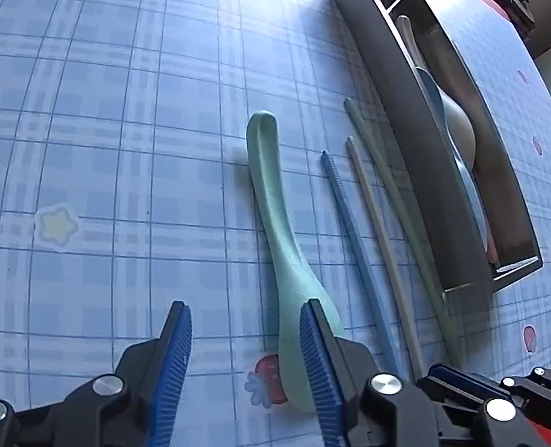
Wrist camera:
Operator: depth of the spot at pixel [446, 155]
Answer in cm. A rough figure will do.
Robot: 22 cm
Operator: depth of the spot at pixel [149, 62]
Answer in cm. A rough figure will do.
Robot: 19 cm
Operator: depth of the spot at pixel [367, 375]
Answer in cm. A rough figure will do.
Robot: 9 cm
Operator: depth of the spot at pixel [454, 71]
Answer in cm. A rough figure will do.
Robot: 29 cm
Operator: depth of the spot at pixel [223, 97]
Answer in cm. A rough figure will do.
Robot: 20 cm
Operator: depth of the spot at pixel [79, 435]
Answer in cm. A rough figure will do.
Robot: 6 cm
